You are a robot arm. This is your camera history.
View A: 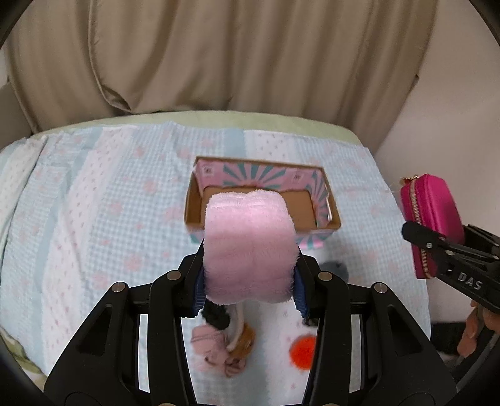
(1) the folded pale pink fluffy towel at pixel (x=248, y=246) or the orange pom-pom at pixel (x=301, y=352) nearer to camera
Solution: folded pale pink fluffy towel
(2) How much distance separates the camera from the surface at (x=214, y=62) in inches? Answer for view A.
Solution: 22.3
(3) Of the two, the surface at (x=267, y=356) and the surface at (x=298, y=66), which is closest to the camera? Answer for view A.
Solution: surface at (x=267, y=356)
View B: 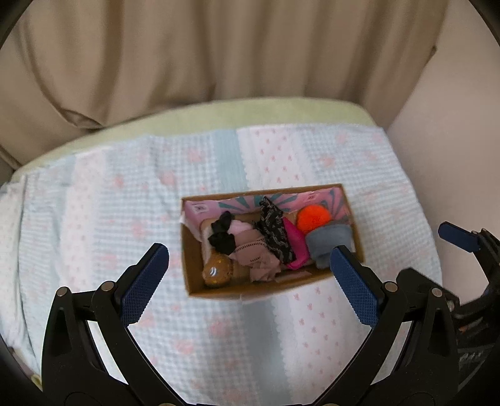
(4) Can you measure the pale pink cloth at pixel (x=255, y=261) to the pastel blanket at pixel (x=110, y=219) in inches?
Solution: 13.8
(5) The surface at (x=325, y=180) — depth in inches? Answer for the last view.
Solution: 17.3
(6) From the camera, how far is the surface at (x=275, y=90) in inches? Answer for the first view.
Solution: 28.4
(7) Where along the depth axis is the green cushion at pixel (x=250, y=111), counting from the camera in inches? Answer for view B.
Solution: 20.6
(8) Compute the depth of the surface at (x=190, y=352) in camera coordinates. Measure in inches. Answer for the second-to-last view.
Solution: 10.5
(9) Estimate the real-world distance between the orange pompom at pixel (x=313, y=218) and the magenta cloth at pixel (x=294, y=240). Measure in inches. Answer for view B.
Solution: 2.5
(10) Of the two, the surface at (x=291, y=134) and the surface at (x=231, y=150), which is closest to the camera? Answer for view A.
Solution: surface at (x=231, y=150)
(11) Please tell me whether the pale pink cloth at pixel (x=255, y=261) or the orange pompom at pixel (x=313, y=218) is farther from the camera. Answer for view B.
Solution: orange pompom
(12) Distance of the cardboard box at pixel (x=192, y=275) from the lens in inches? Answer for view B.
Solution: 11.1
